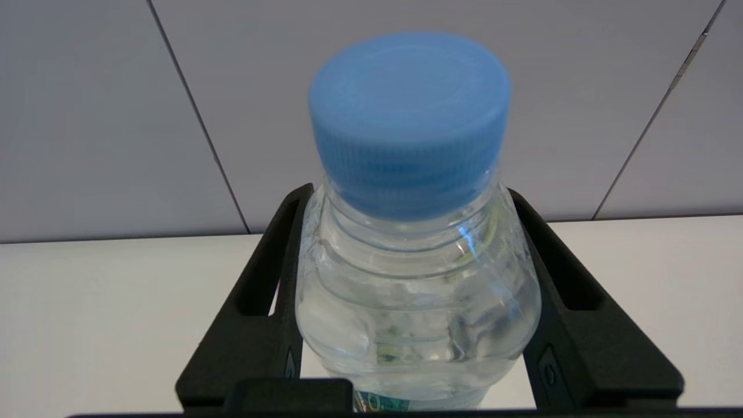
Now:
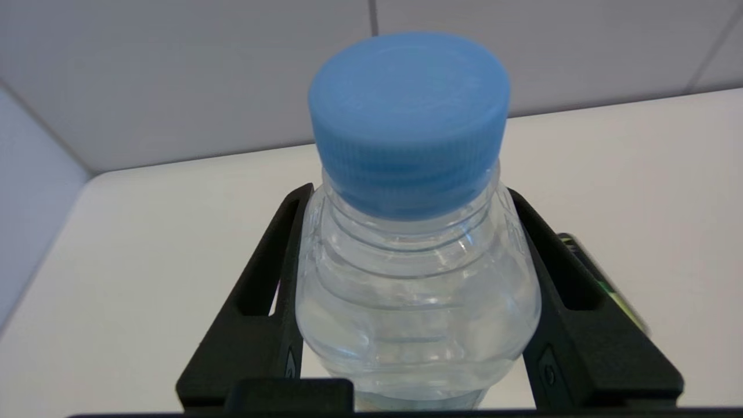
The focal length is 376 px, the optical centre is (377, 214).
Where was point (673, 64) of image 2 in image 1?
[573, 189]
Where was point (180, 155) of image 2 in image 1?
[9, 237]
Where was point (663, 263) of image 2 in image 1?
out of view
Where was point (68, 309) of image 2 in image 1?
out of view
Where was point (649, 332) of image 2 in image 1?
out of view
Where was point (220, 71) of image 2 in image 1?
[30, 160]
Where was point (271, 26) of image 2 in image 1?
[78, 121]
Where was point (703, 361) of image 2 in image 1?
out of view
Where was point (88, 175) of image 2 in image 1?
out of view
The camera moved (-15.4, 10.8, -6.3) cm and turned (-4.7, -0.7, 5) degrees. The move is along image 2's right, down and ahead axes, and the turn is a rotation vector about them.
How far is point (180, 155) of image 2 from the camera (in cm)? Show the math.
Same point in image 1: (9, 237)
Lens distortion: small
With the camera's turn undone = (9, 237) rotated by (4.7, 0.7, -5) degrees = (22, 237)
Parallax in x = 22 - 180 = -158 px
Pixels from centre = 22 - 377 = -355 px
Depth = (focal length × move right - pixels from centre × move ahead) / parallax = (376 × (-15.4) - (-355) × (-6.3)) / (-158) = (-5790.4 - 2236.5) / (-158) = -8026.9 / (-158) = 50.8 cm
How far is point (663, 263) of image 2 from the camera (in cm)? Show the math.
Same point in image 1: out of view, so can't triangulate
Depth ≈ 35.1 cm
